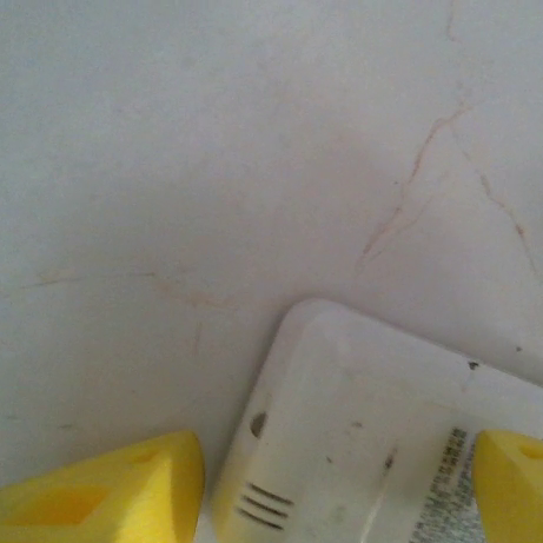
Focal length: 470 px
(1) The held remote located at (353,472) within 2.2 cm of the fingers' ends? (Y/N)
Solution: Y
